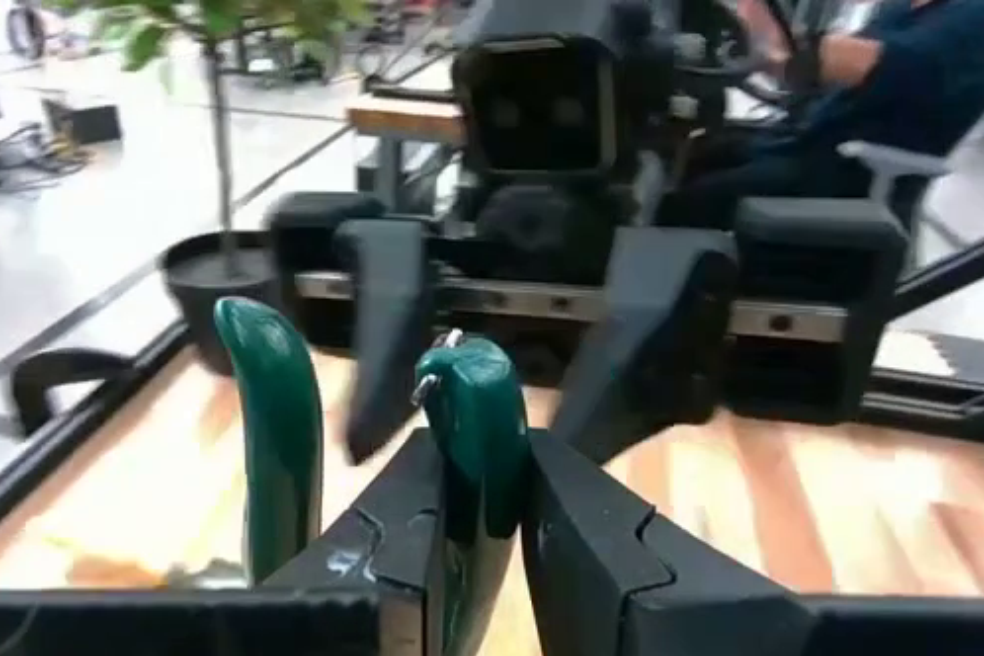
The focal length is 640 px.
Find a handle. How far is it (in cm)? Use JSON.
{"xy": [265, 344], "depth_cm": 9.0}
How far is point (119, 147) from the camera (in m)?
4.423
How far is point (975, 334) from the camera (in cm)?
229.9
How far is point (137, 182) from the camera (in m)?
3.845
